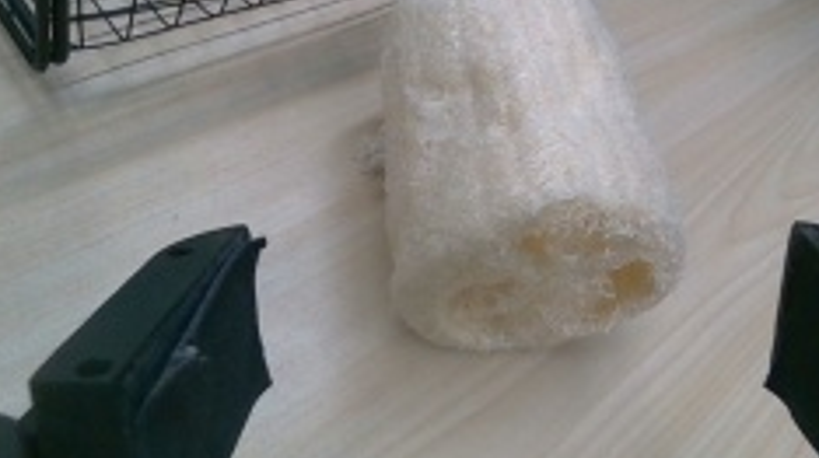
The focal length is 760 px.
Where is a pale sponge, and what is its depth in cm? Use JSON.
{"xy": [533, 232], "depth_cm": 14.7}
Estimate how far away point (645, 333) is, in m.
0.221
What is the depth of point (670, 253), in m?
0.166
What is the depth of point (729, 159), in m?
0.280
